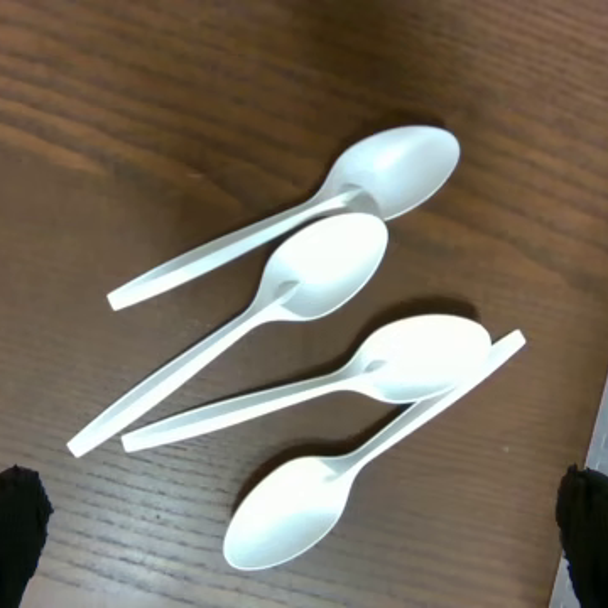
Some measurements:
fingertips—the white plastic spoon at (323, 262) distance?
About 15.8 centimeters

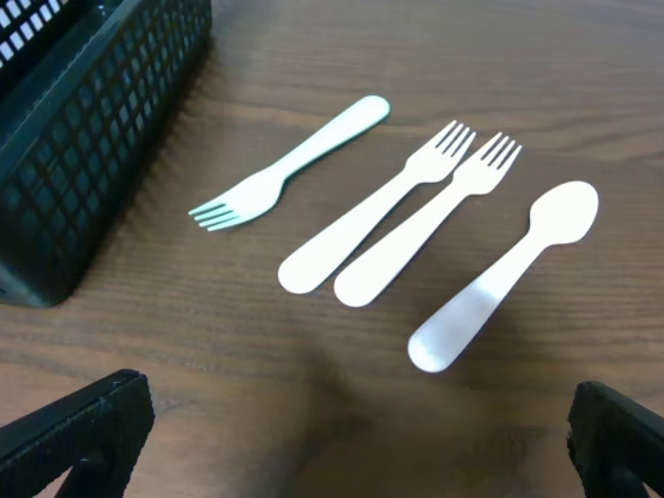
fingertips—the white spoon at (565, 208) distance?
About 22.9 centimeters

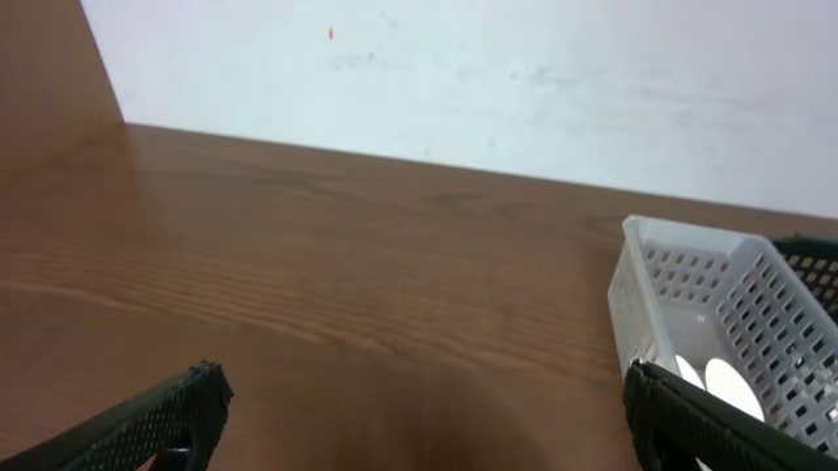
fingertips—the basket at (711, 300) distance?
About 42.6 centimeters

